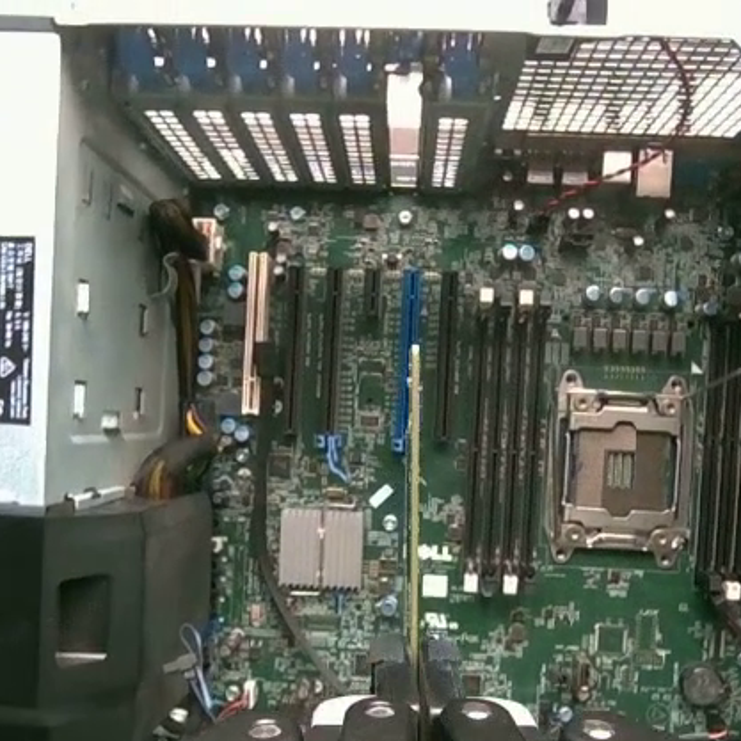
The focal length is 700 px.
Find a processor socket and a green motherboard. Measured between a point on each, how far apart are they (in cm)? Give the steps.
Processor socket: pixel (619, 480), depth ≈ 37.2 cm
Green motherboard: pixel (606, 333), depth ≈ 37.1 cm
Gap across the image ≈ 7.9 cm
Depth gap = 37.2 − 37.1 = 0.1 cm
Distance = √(gap across the image² + depth gap²) = √(7.9² + 0.1²) = 7.9 cm
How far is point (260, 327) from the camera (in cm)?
36.7
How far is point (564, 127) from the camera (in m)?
0.330
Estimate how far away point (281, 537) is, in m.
0.374
